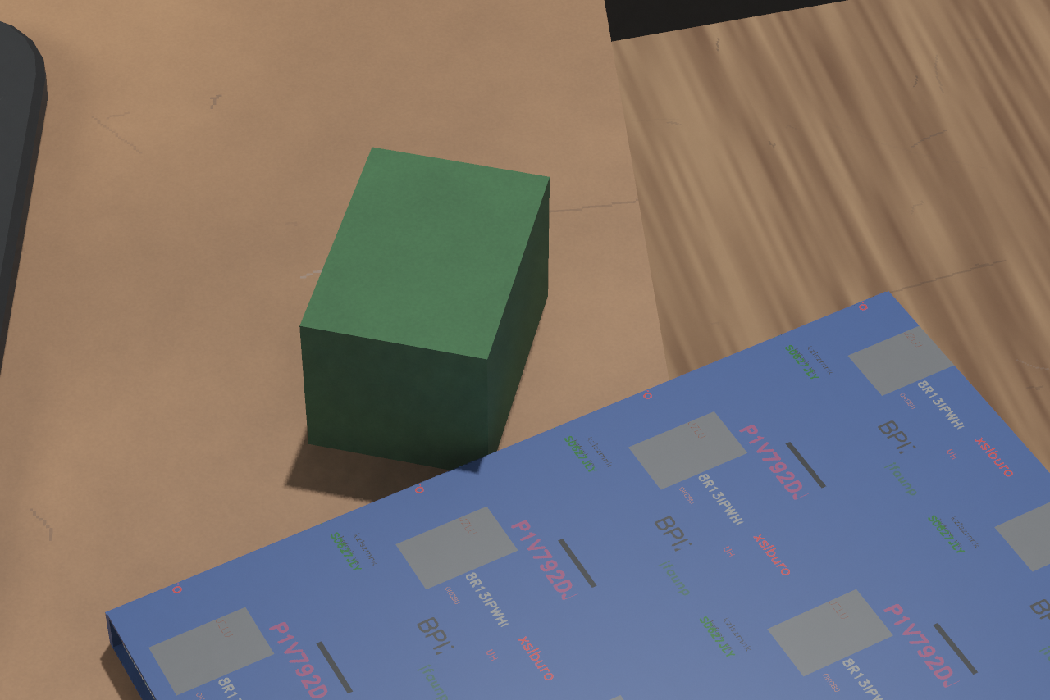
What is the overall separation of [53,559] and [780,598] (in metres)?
0.157

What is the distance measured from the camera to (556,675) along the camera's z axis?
608 mm

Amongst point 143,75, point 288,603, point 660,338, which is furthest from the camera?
point 143,75

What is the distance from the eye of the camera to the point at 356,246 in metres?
0.655

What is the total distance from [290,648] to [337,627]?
0.036ft

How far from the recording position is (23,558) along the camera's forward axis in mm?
644

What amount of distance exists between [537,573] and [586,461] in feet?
0.109

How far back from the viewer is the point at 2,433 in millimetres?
669

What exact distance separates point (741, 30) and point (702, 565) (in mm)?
188

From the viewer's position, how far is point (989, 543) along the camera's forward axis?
633mm

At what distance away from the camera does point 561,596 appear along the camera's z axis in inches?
24.50

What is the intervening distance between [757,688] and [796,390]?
3.29 inches

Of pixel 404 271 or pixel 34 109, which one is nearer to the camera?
pixel 404 271

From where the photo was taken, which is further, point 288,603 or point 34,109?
point 34,109

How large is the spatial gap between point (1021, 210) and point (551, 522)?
0.521 ft

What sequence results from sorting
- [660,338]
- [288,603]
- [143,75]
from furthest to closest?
[143,75]
[660,338]
[288,603]

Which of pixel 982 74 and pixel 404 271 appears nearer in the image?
pixel 404 271

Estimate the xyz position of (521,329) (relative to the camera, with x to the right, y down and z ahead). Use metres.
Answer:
(-0.001, -0.005, 0.669)

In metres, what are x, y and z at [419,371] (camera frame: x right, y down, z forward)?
(-0.023, 0.005, 0.640)

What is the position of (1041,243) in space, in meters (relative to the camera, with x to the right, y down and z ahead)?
(0.124, -0.025, 0.712)

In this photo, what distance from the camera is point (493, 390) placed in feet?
2.122

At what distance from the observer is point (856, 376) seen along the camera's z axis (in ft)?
2.184

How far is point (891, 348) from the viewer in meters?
0.672
